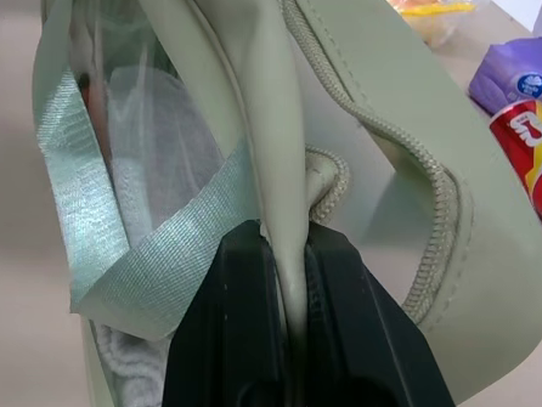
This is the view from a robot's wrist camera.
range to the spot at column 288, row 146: 8.7 centimeters
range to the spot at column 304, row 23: 10.5 centimeters
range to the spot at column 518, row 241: 9.1 centimeters
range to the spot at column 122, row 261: 11.1 centimeters
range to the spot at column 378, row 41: 10.9 centimeters
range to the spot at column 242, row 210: 9.7 centimeters
